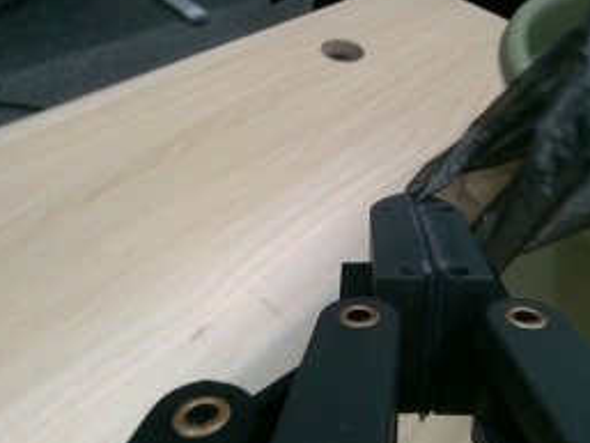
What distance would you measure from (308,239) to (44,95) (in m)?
1.439

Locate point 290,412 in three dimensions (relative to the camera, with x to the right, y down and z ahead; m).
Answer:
(0.000, 0.021, 0.057)

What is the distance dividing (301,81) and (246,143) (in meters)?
0.114

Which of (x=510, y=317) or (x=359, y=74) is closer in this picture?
(x=510, y=317)

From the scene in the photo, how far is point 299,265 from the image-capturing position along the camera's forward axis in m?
0.354

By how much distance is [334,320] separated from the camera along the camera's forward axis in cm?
7.2

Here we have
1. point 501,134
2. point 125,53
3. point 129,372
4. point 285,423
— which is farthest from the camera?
point 125,53

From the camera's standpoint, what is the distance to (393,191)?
406 mm

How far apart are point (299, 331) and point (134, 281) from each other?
0.369ft

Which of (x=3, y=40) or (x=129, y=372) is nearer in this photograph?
(x=129, y=372)

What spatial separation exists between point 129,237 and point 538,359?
0.337 metres

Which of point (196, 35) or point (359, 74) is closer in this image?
point (359, 74)

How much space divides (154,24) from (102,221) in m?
1.687

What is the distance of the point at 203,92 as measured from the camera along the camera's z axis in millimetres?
485

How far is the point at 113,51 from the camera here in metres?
1.722

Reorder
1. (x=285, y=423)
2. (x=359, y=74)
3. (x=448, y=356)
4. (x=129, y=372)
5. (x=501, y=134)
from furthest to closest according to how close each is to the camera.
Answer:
(x=359, y=74)
(x=129, y=372)
(x=501, y=134)
(x=448, y=356)
(x=285, y=423)

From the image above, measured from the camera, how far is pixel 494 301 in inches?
3.08

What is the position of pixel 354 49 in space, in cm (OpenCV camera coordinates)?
(6.9, -19.6, 55.7)

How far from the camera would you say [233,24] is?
189.1 cm

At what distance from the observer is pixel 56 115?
45.0cm

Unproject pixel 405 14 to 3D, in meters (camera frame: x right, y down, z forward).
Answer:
(0.143, -0.268, 0.623)

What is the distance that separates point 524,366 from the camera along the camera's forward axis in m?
0.059

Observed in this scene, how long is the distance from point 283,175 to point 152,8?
1.784 metres
